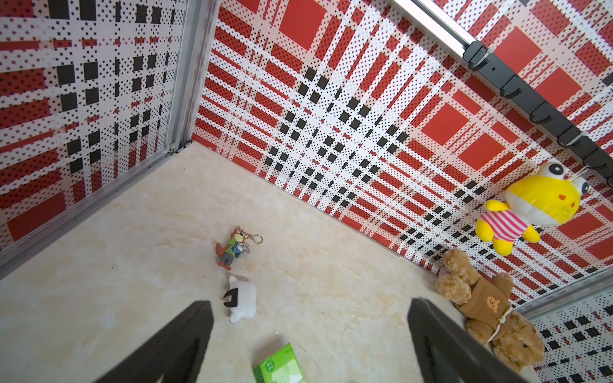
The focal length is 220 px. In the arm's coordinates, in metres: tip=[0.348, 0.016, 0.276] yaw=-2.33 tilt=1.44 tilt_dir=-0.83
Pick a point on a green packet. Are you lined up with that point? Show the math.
Green packet: at (279, 369)
Where the gripper would land if it went straight down: below the picture
Error right in the picture ≈ 0.088 m
Error up in the picture ≈ 0.054 m
Picture right, in the arm's axes = (cos(yaw), sin(yaw)) = (cos(-2.33), sin(-2.33)) = (-0.688, -0.725)
Picture up, in the arm's axes = (-sin(yaw), cos(yaw)) = (0.725, -0.688)
Move = error right × picture right + error up × picture up = 0.088 × (-0.688, -0.725) + 0.054 × (0.725, -0.688) = (-0.021, -0.101) m
New position = tip + move = (0.348, 0.016) + (-0.021, -0.101) = (0.327, -0.085) m
Length of the move = √((-0.021)² + (-0.101)²) = 0.103 m
Lined up (within 0.02 m)? 0.103 ≥ 0.02, so no
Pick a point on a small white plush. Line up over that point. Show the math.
Small white plush: at (241, 293)
Where the gripper would land if it went straight down: below the picture
Error right in the picture ≈ 0.015 m
Error up in the picture ≈ 0.132 m
Picture right, in the arm's axes = (cos(yaw), sin(yaw)) = (cos(-2.33), sin(-2.33)) = (-0.688, -0.725)
Picture up, in the arm's axes = (-sin(yaw), cos(yaw)) = (0.725, -0.688)
Move = error right × picture right + error up × picture up = 0.015 × (-0.688, -0.725) + 0.132 × (0.725, -0.688) = (0.085, -0.102) m
New position = tip + move = (0.348, 0.016) + (0.085, -0.102) = (0.433, -0.086) m
Length of the move = √(0.085² + (-0.102)²) = 0.133 m
Lined up already (within 0.02 m)? 0.133 ≥ 0.02, so no
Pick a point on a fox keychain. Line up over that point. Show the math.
Fox keychain: at (237, 246)
Where the gripper would land if it went straight down: below the picture
Error right in the picture ≈ -0.011 m
Error up in the picture ≈ 0.210 m
Picture right, in the arm's axes = (cos(yaw), sin(yaw)) = (cos(-2.33), sin(-2.33)) = (-0.688, -0.725)
Picture up, in the arm's axes = (-sin(yaw), cos(yaw)) = (0.725, -0.688)
Move = error right × picture right + error up × picture up = -0.011 × (-0.688, -0.725) + 0.210 × (0.725, -0.688) = (0.160, -0.137) m
New position = tip + move = (0.348, 0.016) + (0.160, -0.137) = (0.508, -0.121) m
Length of the move = √(0.160² + (-0.137)²) = 0.211 m
Lined up already (within 0.02 m)? 0.211 ≥ 0.02, so no
